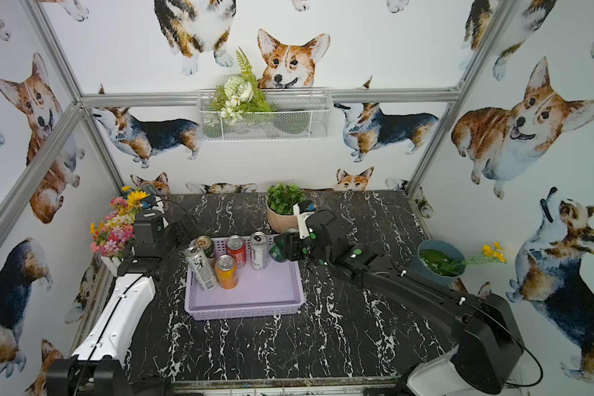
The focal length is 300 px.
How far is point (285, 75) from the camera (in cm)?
91.4
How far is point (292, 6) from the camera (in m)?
0.784
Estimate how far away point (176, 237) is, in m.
0.753
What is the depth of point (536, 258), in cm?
73.3
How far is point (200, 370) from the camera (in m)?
0.819
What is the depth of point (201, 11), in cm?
78.9
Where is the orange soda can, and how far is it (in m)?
(226, 270), 0.895 m
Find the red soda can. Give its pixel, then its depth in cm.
(235, 247), 94.3 cm
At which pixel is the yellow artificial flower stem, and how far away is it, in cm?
(490, 253), 82.5 cm
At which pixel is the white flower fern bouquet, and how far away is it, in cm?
(241, 94), 78.9 cm
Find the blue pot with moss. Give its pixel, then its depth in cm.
(457, 258), 91.5 cm
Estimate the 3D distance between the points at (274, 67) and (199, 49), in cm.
22.2
